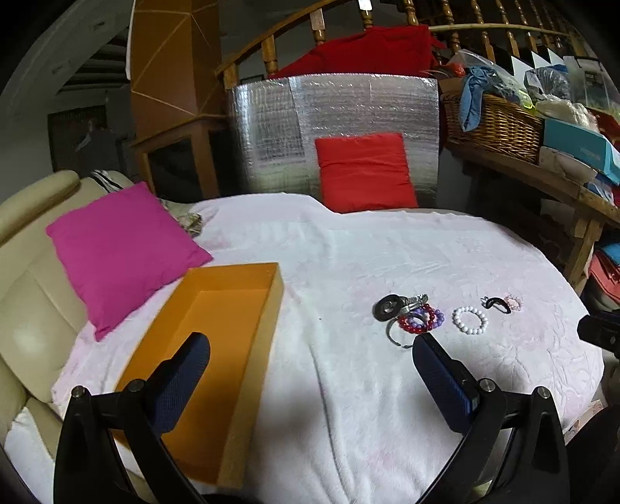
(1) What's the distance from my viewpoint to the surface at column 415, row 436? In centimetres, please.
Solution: 20.0 centimetres
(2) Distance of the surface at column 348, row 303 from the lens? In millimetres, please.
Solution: 407 millimetres
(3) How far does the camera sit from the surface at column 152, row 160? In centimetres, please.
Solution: 84.7 centimetres
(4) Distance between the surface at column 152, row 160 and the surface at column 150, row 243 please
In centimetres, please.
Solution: 65.3 centimetres
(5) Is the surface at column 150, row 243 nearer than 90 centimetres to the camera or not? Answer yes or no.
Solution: yes
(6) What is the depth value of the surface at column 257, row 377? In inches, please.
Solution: 10.6 inches
